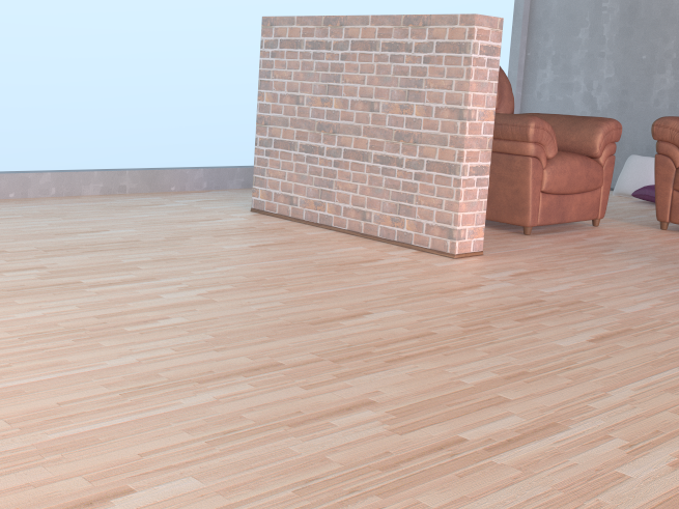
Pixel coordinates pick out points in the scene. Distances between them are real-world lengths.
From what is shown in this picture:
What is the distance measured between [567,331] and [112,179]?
318 cm

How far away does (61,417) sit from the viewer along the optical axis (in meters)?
1.95

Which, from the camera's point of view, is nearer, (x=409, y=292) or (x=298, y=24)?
(x=409, y=292)

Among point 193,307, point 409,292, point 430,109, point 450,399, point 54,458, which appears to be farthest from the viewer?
point 430,109

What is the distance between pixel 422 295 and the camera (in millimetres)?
3314

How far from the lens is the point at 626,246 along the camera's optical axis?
15.6 ft

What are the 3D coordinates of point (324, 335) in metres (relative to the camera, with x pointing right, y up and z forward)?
(-0.04, -0.24, 2.72)

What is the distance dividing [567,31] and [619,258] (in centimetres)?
383

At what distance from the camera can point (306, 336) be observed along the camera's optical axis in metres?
2.69

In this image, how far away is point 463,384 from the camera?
2373 mm

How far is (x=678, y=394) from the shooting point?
7.96ft

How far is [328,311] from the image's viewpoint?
9.83ft

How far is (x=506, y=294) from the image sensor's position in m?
3.43

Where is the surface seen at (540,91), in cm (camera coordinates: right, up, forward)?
(172, 139, 789)

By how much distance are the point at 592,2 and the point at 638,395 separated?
227 inches

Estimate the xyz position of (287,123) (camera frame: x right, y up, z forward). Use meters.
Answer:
(-0.27, 0.68, 4.77)

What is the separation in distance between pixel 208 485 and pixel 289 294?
1522 mm

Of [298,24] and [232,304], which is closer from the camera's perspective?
[232,304]

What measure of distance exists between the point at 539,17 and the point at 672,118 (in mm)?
2816

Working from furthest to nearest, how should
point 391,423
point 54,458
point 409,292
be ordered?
point 409,292 > point 391,423 > point 54,458

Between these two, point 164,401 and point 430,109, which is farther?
point 430,109

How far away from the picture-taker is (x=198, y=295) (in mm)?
3072

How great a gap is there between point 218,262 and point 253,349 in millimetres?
1151
